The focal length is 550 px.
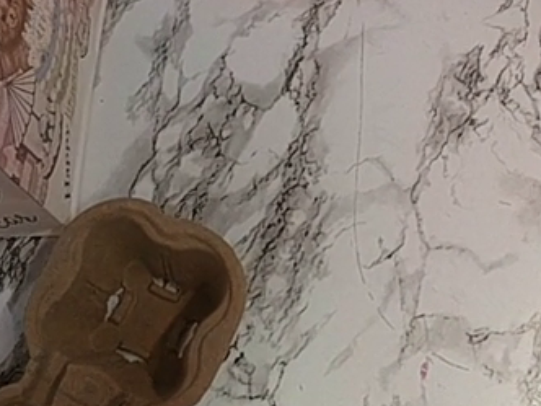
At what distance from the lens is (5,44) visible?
24.0 centimetres

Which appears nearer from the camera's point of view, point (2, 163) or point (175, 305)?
point (2, 163)

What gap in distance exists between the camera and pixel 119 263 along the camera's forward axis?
0.302 m

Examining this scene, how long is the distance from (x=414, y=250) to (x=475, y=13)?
7.60 inches

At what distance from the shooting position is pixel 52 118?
28.9 cm

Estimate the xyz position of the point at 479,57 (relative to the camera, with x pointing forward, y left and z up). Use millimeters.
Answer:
(359, -148, 100)

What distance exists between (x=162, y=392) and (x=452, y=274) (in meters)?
0.170

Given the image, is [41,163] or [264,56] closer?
[41,163]

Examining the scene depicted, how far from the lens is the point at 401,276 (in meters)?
0.303

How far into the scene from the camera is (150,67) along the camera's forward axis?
369 millimetres

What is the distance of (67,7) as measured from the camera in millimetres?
310

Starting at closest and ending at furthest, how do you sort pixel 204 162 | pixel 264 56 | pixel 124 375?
pixel 124 375 → pixel 204 162 → pixel 264 56

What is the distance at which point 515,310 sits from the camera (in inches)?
11.40

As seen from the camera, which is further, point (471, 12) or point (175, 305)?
point (471, 12)

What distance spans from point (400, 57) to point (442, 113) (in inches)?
1.99

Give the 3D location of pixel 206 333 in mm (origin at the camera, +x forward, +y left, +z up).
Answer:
(257, 30, -62)

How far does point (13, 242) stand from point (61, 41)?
129 millimetres

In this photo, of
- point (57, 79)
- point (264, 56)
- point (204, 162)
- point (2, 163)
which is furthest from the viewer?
point (264, 56)

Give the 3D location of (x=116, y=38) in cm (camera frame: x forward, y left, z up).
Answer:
(38.3, 11.4, 12.1)

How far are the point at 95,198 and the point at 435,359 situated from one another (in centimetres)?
22.3

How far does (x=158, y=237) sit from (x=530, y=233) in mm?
216

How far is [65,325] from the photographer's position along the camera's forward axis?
0.276 metres

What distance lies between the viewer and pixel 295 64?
36.3 cm
